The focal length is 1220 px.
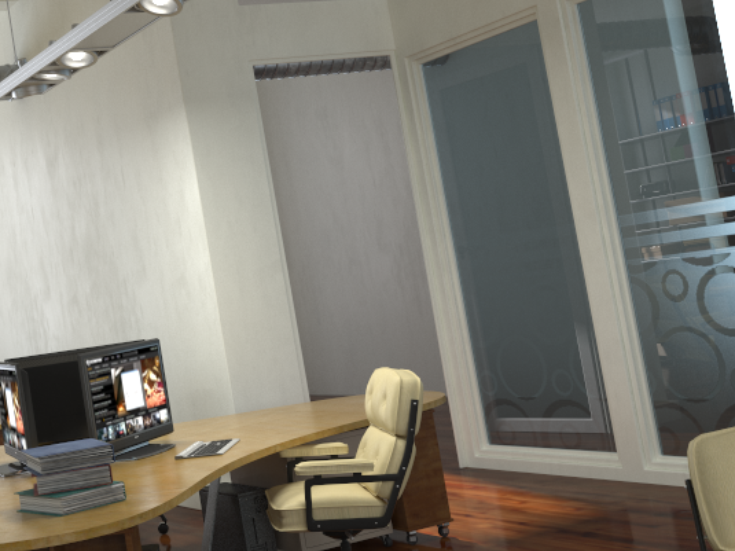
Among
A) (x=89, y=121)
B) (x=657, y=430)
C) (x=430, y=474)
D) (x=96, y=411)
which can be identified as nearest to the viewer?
(x=96, y=411)

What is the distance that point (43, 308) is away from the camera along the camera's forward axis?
10714 mm

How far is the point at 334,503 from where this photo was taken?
555 centimetres

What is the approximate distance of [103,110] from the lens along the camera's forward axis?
9.13m

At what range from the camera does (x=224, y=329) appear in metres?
8.12

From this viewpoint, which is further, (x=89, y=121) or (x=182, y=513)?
(x=89, y=121)

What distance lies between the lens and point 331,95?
48.6 feet

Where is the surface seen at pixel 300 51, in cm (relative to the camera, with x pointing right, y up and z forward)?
(-46, 157, 867)

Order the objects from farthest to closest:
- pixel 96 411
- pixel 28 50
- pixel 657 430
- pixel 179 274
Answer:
pixel 28 50 > pixel 179 274 > pixel 657 430 > pixel 96 411

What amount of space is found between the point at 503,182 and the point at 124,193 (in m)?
2.68

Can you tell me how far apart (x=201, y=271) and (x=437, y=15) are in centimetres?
241

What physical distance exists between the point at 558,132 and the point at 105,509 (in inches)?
175

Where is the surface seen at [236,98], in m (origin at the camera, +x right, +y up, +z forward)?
(-0.87, 1.20, 8.34)

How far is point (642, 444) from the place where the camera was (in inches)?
311

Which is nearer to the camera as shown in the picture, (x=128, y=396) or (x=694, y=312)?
(x=128, y=396)

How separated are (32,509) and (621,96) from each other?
14.8 feet

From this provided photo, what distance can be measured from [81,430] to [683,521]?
3074mm

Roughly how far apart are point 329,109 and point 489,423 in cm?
672

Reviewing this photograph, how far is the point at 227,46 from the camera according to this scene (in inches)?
328

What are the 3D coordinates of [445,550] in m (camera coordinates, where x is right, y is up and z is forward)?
(0.37, -1.41, 6.66)

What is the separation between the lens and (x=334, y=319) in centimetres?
1543

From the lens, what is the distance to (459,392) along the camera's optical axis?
911 cm

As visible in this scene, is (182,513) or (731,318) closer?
(731,318)
